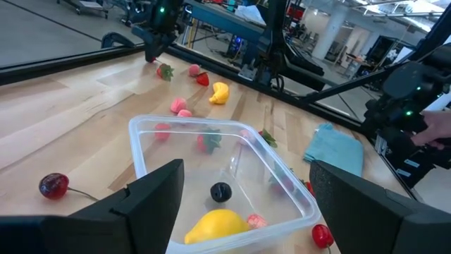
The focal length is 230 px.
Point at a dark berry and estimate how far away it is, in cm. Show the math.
Location: (221, 190)
Edge pixels: (210, 192), (231, 192)
Span in pixels = 231 - 210 = 21 px
Physical span ≈ 2.7 cm
Distance from the camera = focal length × physical span / span in pixels = 230 × 2.7 / 21 = 29.6 cm
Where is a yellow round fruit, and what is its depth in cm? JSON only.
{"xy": [219, 226], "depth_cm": 20.4}
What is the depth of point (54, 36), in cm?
230.0
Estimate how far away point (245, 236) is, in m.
0.17
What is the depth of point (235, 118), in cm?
51.3
